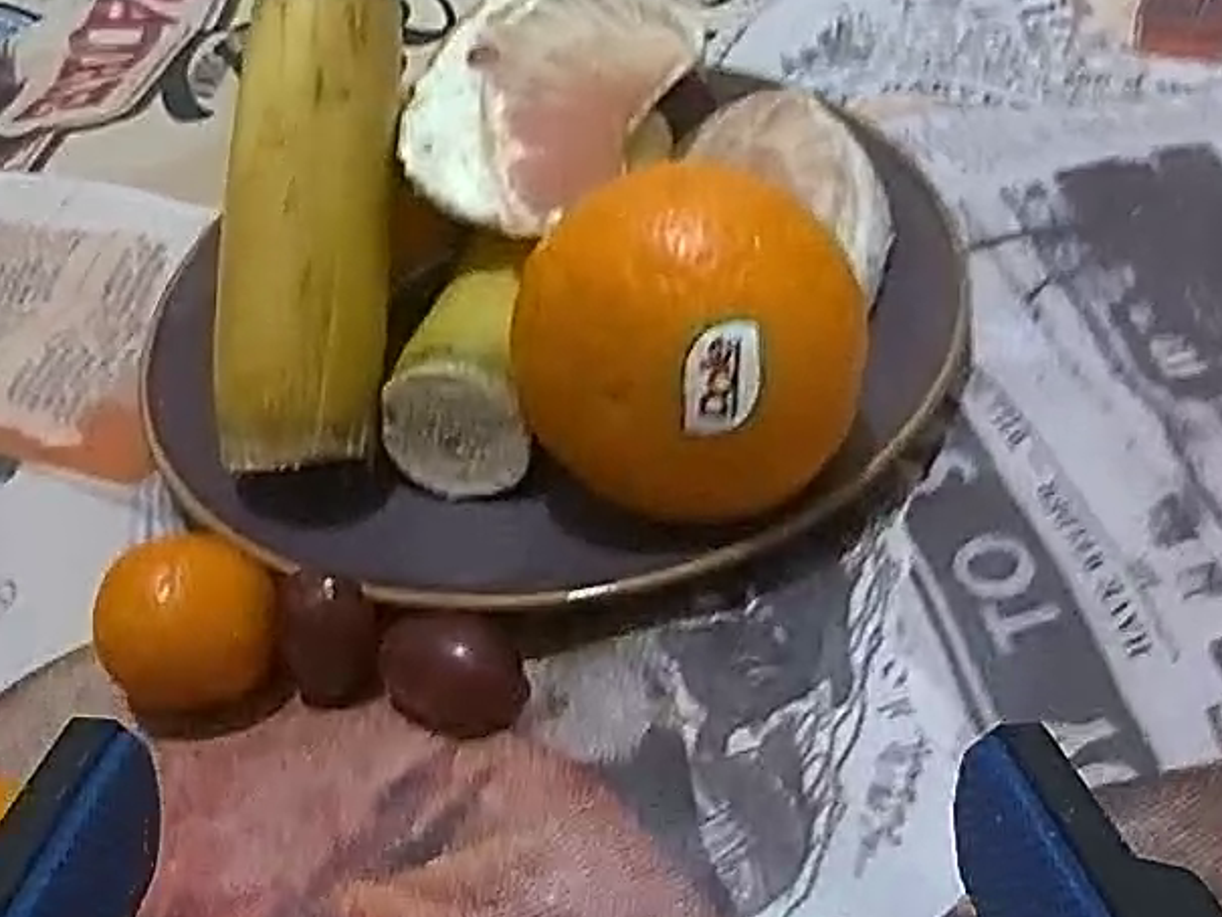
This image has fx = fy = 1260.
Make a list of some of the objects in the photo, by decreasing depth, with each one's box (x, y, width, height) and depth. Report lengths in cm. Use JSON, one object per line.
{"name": "peeled citrus fruit", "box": [685, 89, 208, 214], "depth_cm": 29.4}
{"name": "dark round plate", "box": [143, 73, 827, 539], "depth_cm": 24.4}
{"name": "peeled citrus fruit", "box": [91, 533, 186, 180], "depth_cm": 21.8}
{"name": "large orange fruit", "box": [511, 162, 358, 361], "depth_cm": 20.3}

